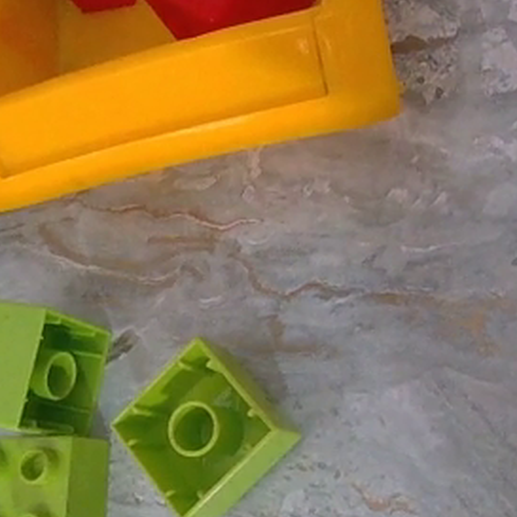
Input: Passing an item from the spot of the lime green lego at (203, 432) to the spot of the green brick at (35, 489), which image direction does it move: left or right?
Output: left
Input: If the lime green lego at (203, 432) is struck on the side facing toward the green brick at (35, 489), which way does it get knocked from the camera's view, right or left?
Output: right
